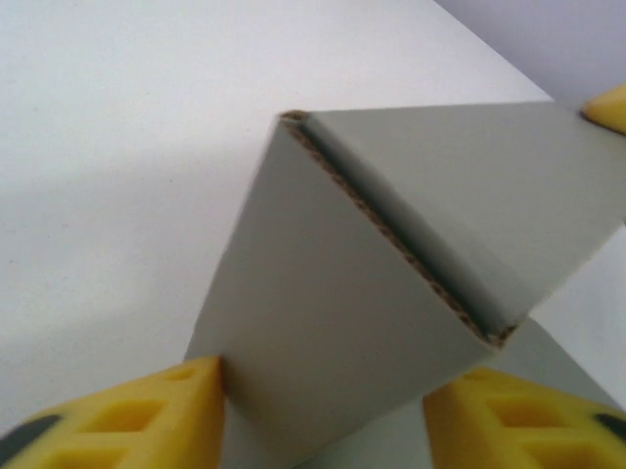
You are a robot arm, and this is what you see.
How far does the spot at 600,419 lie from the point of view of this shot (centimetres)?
About 6.3 cm
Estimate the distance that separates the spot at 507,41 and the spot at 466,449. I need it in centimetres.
About 67.8 cm
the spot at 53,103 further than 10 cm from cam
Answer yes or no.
Yes
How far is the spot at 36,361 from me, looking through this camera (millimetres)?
About 108 mm
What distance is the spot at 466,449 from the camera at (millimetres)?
About 66 mm
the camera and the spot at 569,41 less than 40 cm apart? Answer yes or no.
No
